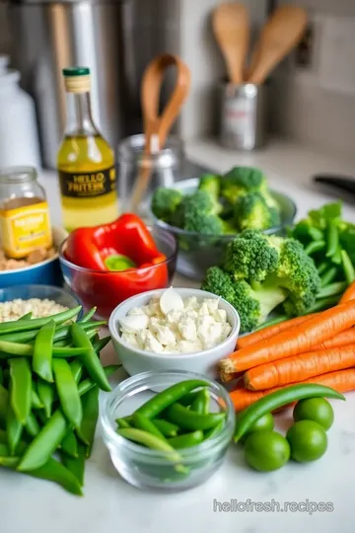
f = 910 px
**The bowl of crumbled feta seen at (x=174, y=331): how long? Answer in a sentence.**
Judging from the image, the bowl of crumbled feta seen at (x=174, y=331) is about 11.7 cm long.

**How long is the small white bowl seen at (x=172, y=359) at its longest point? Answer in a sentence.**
At full length, the small white bowl seen at (x=172, y=359) measures close to 11.0 cm.

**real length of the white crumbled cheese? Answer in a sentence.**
Lengthwise, the white crumbled cheese comes in at around 10.0 cm.

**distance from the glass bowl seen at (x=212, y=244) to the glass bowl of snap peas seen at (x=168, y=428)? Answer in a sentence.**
The 3D distance between the glass bowl seen at (x=212, y=244) and the glass bowl of snap peas seen at (x=168, y=428) comes to 30.0 cm.

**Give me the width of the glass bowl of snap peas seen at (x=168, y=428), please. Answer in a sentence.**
The physical width of the glass bowl of snap peas seen at (x=168, y=428) comes out to 10.8 cm.

